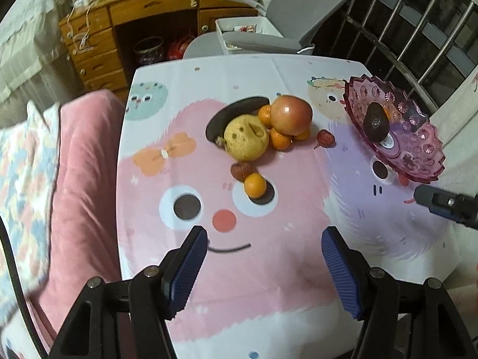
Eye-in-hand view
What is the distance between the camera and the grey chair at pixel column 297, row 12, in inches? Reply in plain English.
Looking through the camera, the grey chair at pixel column 297, row 12 is about 23.9 inches away.
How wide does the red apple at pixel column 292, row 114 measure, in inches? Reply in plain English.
The breadth of the red apple at pixel column 292, row 114 is about 2.6 inches.
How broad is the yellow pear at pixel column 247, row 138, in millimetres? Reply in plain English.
The physical width of the yellow pear at pixel column 247, row 138 comes out to 68 millimetres.
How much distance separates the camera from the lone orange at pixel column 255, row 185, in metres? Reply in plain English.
The lone orange at pixel column 255, row 185 lies at roughly 0.294 metres from the camera.
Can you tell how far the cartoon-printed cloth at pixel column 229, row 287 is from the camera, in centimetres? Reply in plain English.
The cartoon-printed cloth at pixel column 229, row 287 sits 25.2 centimetres from the camera.
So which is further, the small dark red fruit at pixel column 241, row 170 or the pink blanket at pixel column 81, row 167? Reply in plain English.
Of the small dark red fruit at pixel column 241, row 170 and the pink blanket at pixel column 81, row 167, the more remote from the camera is the pink blanket.
